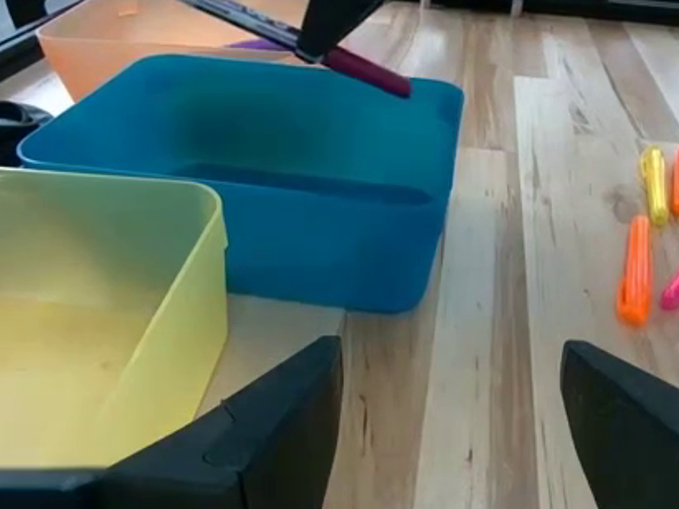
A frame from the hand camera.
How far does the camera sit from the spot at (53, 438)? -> About 21.6 centimetres.
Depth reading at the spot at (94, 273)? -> About 25.9 centimetres.
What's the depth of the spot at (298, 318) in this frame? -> About 25.8 centimetres.
